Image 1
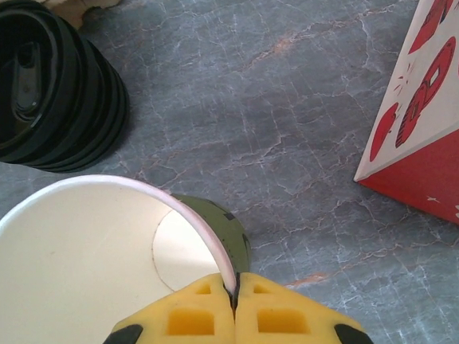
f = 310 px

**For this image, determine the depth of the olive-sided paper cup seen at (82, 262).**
The distance from the camera to the olive-sided paper cup seen at (82, 262) is 12.9 centimeters.

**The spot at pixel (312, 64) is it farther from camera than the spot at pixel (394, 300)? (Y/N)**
Y

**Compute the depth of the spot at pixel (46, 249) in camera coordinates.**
In this image, the depth of the spot at pixel (46, 249) is roughly 11.4 centimeters.

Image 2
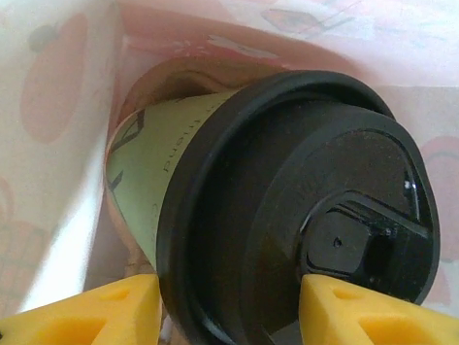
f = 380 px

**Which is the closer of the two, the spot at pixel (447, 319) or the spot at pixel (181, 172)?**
Of the spot at pixel (447, 319) and the spot at pixel (181, 172), the lower depth value goes to the spot at pixel (447, 319).

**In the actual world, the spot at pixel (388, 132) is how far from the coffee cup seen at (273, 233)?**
As the crow flies, the spot at pixel (388, 132) to the coffee cup seen at (273, 233) is 4.3 centimeters.

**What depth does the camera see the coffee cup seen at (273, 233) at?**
The picture puts the coffee cup seen at (273, 233) at a depth of 8.9 centimeters.

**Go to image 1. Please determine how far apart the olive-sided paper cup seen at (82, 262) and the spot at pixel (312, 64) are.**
The olive-sided paper cup seen at (82, 262) and the spot at pixel (312, 64) sit about 19.5 centimeters from each other.

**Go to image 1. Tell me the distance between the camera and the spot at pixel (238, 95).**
The camera is separated from the spot at pixel (238, 95) by 22.9 centimeters.

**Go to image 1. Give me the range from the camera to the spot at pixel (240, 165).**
The spot at pixel (240, 165) sits 21.8 centimeters from the camera.

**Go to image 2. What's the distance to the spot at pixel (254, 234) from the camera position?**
Judging by eye, the spot at pixel (254, 234) is 8.6 centimeters from the camera.

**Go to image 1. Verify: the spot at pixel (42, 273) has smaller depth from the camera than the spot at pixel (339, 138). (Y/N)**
Y

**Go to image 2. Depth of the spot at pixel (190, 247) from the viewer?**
From where the picture was taken, the spot at pixel (190, 247) is about 9.6 centimeters away.

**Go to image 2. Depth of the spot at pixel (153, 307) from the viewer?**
Relative to the camera, the spot at pixel (153, 307) sits at a depth of 8.8 centimeters.

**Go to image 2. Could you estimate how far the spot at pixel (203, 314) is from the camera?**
The camera sees the spot at pixel (203, 314) at a depth of 9.8 centimeters.

